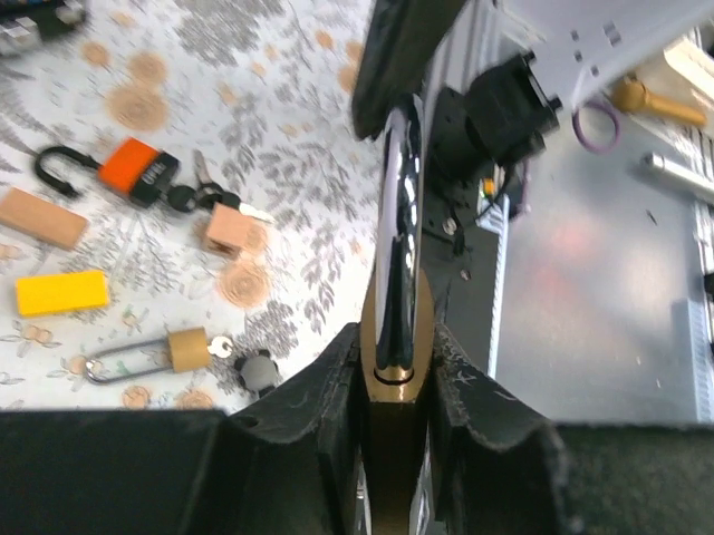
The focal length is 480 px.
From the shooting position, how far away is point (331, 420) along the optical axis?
0.262ft

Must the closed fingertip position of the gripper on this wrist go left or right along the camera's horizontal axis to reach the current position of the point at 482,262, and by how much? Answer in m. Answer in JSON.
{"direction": "right", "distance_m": 0.125}

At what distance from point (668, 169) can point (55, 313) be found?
30.75 inches

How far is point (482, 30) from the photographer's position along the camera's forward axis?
2.110 ft

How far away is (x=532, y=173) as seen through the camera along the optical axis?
0.596 m

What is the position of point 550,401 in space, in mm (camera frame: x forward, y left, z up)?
(496, -208, -145)

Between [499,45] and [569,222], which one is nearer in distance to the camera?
[569,222]

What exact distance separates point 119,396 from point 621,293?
0.573 m

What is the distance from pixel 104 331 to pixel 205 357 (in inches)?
2.83

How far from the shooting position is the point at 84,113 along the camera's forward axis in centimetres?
40.1

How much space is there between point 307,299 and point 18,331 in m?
0.203

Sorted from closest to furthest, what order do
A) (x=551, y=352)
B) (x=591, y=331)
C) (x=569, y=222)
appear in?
(x=551, y=352) → (x=591, y=331) → (x=569, y=222)

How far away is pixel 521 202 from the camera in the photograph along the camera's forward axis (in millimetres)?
566

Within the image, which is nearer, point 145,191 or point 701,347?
point 145,191

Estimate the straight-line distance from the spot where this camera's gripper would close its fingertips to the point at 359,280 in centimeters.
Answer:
30.4

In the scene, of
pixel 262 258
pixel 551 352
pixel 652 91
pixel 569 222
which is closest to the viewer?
pixel 262 258

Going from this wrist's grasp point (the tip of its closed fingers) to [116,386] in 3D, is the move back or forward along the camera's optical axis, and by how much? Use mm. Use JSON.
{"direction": "forward", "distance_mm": 202}

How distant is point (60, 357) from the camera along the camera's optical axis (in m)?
0.343

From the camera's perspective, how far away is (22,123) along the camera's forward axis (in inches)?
15.03

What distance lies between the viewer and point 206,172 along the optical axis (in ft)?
1.394

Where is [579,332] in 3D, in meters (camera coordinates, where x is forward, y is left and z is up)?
(0.545, -0.264, -0.077)

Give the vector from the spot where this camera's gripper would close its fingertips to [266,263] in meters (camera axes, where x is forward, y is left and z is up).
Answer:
(0.273, 0.089, 0.024)

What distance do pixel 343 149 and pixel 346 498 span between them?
16.93 inches

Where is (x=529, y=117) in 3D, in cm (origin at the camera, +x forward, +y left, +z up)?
(40.9, -15.2, 13.2)

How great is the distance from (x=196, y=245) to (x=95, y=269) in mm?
73

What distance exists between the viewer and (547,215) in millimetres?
582

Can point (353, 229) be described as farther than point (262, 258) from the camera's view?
Yes
